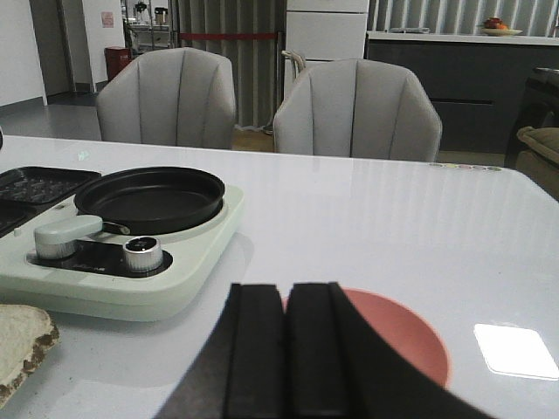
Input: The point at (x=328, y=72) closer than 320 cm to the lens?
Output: Yes
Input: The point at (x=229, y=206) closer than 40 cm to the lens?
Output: No
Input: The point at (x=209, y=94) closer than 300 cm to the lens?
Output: Yes
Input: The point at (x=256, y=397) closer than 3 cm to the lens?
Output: No
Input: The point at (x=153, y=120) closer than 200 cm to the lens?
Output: Yes
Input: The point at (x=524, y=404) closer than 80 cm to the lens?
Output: Yes
